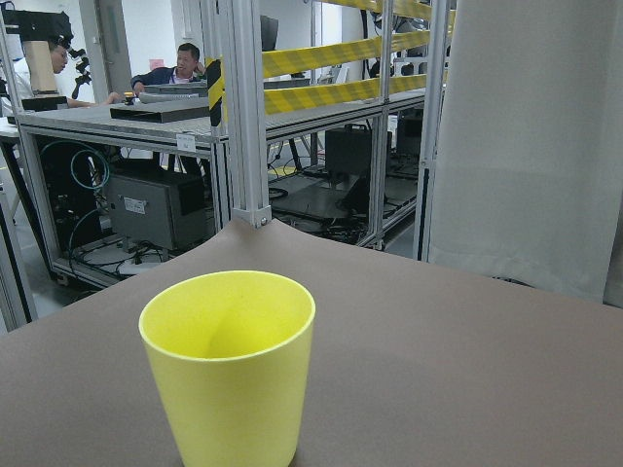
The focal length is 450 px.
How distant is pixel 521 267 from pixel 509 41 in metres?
0.408

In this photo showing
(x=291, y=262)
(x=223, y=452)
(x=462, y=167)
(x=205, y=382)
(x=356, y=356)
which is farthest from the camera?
(x=462, y=167)

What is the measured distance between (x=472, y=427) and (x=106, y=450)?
0.701ft

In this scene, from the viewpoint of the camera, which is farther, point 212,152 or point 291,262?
point 212,152

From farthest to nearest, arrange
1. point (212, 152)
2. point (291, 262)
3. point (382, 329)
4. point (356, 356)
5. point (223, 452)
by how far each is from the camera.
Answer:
point (212, 152) → point (291, 262) → point (382, 329) → point (356, 356) → point (223, 452)

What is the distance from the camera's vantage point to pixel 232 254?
54.1 cm

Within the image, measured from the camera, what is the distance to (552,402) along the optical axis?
0.286 metres

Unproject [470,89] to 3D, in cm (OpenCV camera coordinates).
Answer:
(29.7, -27.4, 84.5)

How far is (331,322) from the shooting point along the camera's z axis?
383 mm

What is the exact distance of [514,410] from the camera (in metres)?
0.280

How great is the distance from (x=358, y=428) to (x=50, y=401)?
204 mm

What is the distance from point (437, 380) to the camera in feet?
1.014

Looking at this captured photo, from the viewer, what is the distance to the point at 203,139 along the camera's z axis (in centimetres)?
133.4

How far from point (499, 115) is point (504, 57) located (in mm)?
99

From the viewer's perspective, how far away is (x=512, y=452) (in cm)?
25.0

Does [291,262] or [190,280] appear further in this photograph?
[291,262]

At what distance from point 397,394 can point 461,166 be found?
2.249 ft

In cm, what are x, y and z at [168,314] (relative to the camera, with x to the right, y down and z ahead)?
(-7.1, 3.9, 22.4)

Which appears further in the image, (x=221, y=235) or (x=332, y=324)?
(x=221, y=235)

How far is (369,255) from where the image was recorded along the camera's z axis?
518 mm

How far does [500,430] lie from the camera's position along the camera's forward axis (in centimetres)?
26.5

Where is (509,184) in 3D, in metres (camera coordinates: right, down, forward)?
(0.367, -0.095, 0.837)

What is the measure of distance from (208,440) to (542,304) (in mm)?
324
